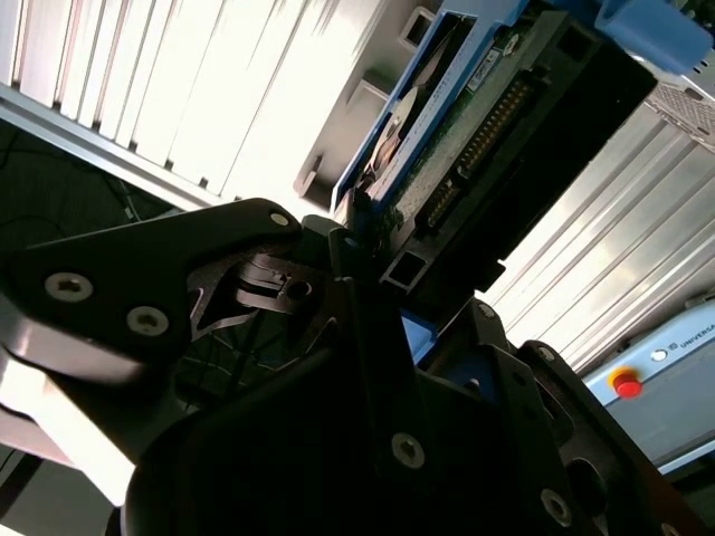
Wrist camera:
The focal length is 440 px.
Operator: The disk located at (480,123) or the spot at (377,218): which one is nearer the camera?
Robot: the disk located at (480,123)
Operator: Let me know the depth of the spot at (632,222).
Robot: about 472 mm
Operator: Depth check: which is nearer the camera, the spot at (607,364) or the spot at (495,191)?
Robot: the spot at (495,191)
Operator: Checking: how far is the disk located at (480,123) from the spot at (457,220)?
Robot: about 24 mm
Operator: i need the depth for the spot at (318,109)
Robot: about 430 mm
Operator: What is the depth value of the spot at (326,161)?
Robot: about 448 mm
Operator: The spot at (457,220) is how far from the camera?
Robot: about 110 mm
